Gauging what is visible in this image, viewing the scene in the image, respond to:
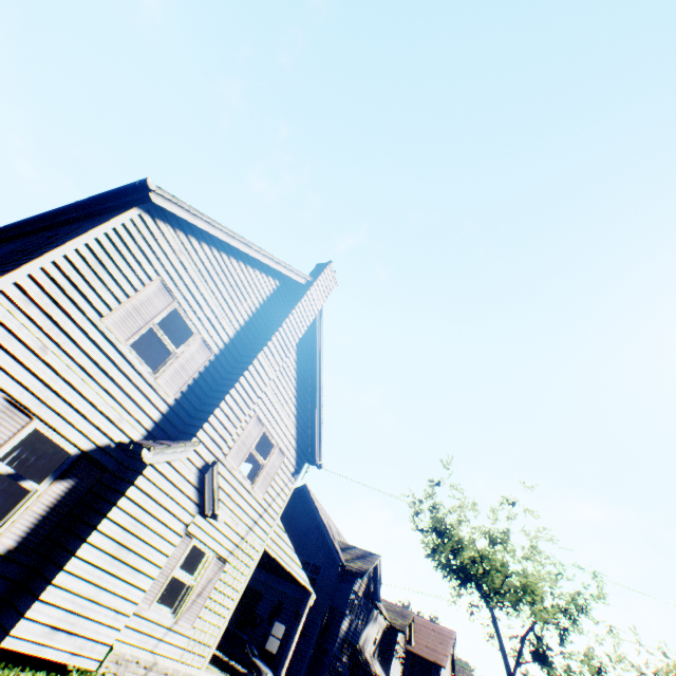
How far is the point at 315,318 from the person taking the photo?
42.5ft

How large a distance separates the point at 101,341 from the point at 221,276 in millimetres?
3485

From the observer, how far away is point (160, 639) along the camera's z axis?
26.3ft

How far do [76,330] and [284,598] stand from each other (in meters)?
24.6

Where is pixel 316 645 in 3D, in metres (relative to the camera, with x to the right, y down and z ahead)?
(-1.35, 19.20, 21.08)

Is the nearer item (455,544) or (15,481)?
(15,481)

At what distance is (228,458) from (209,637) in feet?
15.8

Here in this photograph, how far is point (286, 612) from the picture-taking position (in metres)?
22.5

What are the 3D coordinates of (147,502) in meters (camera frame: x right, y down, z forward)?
(-3.97, 3.42, 7.04)

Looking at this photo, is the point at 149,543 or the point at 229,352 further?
the point at 229,352

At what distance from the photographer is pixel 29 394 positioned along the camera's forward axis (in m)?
5.78

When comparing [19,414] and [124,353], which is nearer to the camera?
[19,414]

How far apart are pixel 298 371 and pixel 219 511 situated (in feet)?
16.9

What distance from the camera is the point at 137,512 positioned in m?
6.87

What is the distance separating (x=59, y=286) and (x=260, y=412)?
635 centimetres

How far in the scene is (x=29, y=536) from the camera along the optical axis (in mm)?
5805

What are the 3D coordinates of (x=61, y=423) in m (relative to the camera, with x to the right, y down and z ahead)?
(-5.07, 1.56, 6.20)

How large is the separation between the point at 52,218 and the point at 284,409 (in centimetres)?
864

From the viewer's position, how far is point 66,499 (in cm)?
626

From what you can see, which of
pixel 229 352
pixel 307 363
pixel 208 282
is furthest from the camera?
pixel 307 363

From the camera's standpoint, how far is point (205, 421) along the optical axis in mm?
8328

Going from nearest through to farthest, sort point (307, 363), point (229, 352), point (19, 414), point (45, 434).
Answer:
point (19, 414) → point (45, 434) → point (229, 352) → point (307, 363)

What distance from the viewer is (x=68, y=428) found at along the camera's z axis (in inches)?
248
